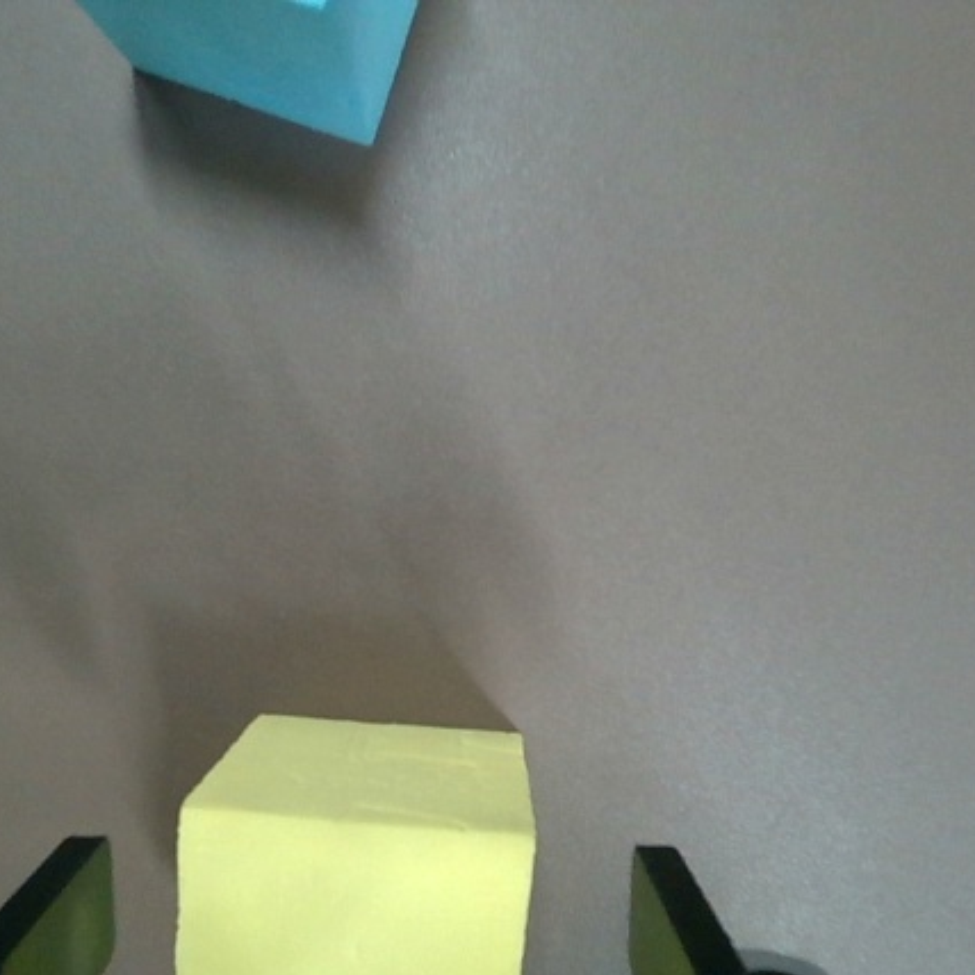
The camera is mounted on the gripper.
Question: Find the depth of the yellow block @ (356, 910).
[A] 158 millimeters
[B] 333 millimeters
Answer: A

